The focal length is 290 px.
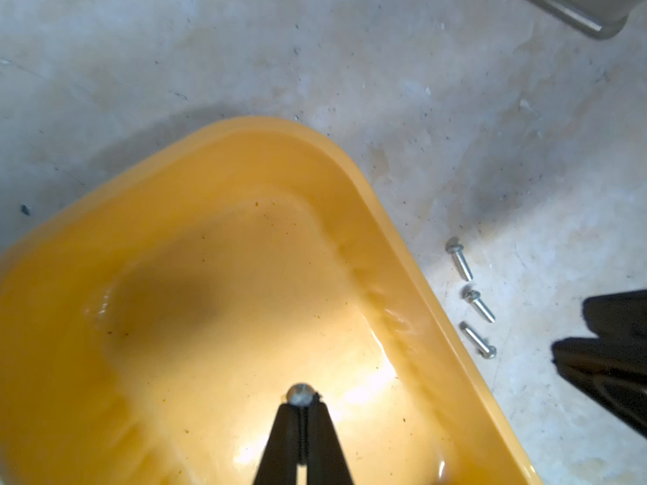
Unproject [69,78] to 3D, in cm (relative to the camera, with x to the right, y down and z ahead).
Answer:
(-14.8, -8.9, 16.6)

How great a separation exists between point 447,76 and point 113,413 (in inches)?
10.62

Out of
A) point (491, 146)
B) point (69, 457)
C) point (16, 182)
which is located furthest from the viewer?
point (491, 146)

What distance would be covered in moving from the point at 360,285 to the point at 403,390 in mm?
66

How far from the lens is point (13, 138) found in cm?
16.0

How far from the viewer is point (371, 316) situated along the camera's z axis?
0.587ft

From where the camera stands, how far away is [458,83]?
200 millimetres

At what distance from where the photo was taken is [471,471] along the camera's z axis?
168 millimetres

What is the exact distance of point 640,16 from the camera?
22.3 cm

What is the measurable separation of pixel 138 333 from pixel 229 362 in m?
0.05

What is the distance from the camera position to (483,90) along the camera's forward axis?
7.95 inches

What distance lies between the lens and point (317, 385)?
0.17 meters

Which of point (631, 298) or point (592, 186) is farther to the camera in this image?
point (592, 186)

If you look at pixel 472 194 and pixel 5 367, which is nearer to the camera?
pixel 5 367

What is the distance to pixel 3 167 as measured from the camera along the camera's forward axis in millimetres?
158

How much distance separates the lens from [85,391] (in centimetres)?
13.7

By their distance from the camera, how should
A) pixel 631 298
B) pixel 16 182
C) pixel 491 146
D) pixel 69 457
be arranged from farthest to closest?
pixel 491 146 → pixel 16 182 → pixel 69 457 → pixel 631 298

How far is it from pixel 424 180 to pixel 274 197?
9.6 centimetres

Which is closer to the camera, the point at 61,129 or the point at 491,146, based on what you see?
the point at 61,129

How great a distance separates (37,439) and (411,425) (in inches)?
7.23

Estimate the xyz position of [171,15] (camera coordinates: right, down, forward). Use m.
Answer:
(-0.092, -0.129, 0.177)

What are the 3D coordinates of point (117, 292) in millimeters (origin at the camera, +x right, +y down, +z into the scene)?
(-115, 26, 159)

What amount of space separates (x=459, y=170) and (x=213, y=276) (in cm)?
16.7
